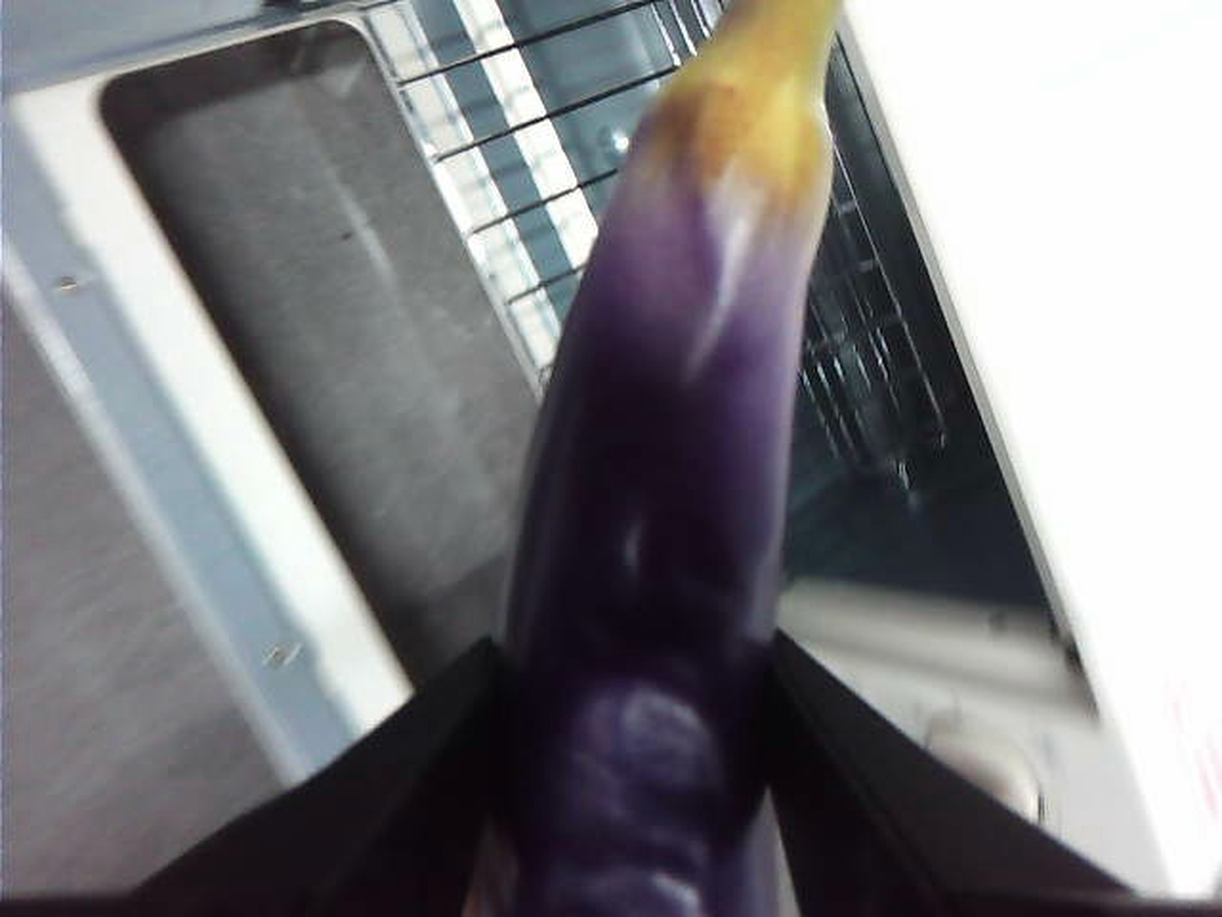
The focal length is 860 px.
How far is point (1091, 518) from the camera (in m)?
0.201
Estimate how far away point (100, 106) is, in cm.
28.0
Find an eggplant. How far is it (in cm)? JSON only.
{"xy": [669, 518], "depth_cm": 9.5}
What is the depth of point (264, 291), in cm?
30.3
